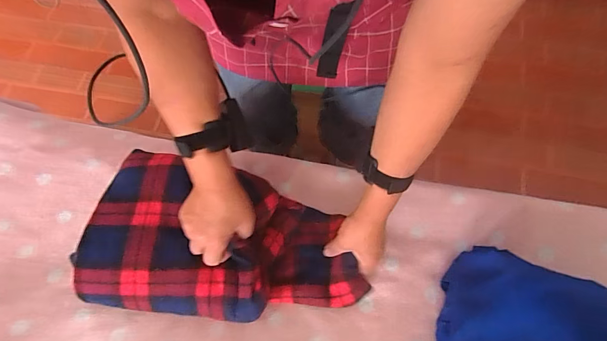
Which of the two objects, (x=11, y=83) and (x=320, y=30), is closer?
(x=320, y=30)

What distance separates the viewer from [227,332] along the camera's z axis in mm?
521

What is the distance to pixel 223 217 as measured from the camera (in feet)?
1.484

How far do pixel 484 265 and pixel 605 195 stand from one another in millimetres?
876

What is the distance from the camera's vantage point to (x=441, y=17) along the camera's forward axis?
0.289m

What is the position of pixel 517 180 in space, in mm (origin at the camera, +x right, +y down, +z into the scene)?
(672, 32, 1138)

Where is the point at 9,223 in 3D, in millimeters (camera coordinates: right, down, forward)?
(-483, 87, 595)

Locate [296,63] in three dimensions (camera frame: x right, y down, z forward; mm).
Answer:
(-13, -187, 635)

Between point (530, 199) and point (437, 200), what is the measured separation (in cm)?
14.8

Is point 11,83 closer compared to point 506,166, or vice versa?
point 506,166

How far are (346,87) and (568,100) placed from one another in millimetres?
997

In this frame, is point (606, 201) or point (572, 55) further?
point (572, 55)

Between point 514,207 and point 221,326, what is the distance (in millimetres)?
500

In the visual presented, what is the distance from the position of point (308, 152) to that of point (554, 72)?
925 mm

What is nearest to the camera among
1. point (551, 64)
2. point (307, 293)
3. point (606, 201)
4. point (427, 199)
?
point (307, 293)

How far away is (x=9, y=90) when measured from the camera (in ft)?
4.313

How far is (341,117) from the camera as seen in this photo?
83.0 centimetres

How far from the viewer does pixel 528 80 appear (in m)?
1.249

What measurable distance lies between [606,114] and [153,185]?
1422 millimetres

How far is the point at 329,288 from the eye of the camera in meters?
0.533

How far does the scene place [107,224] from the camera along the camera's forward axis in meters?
0.505

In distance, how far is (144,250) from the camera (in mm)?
496

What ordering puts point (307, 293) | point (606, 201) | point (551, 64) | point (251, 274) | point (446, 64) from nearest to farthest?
point (446, 64) < point (251, 274) < point (307, 293) < point (606, 201) < point (551, 64)
